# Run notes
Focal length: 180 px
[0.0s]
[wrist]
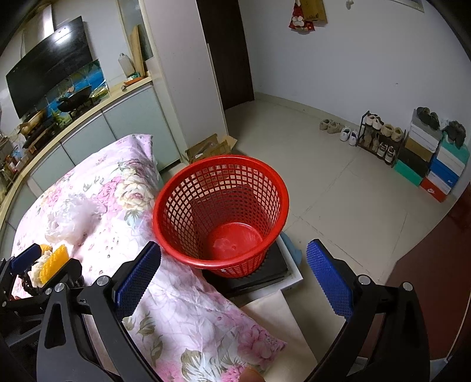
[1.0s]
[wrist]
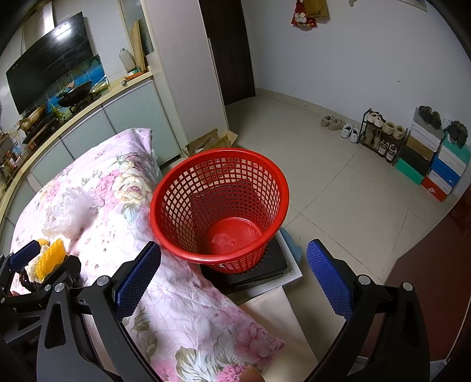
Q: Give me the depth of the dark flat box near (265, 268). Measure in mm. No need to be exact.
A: ~344 millimeters
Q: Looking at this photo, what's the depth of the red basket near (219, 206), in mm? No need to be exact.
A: ~402 millimeters
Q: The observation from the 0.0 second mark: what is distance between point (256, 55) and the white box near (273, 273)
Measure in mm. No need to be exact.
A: ~2312 millimeters
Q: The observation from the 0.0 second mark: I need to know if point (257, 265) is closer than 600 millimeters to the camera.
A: yes
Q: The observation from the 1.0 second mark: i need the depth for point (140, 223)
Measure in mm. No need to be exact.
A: ~221 millimeters
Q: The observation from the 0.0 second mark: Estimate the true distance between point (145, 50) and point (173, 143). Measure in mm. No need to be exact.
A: ~762 millimeters
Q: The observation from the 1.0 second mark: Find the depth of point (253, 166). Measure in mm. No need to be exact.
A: ~311 millimeters
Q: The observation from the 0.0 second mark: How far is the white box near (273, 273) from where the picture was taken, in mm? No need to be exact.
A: ~342 millimeters
